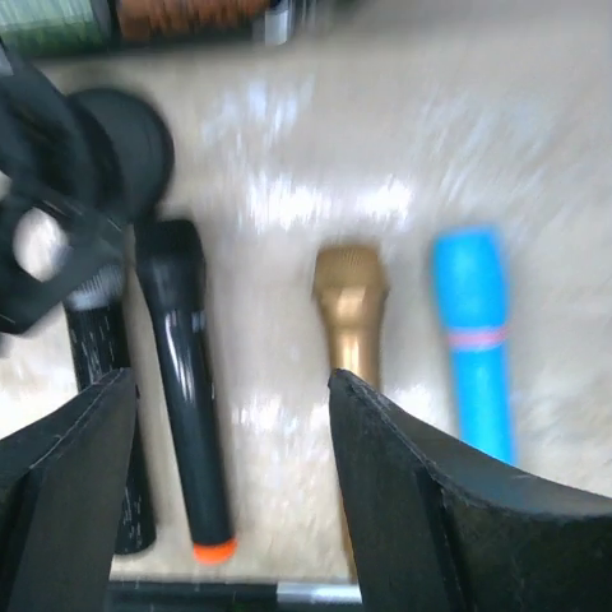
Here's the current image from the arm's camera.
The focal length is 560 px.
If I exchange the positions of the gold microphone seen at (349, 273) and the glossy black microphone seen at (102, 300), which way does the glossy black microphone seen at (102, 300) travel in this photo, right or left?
right
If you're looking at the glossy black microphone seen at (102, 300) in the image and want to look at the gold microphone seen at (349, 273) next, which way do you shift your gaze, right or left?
right
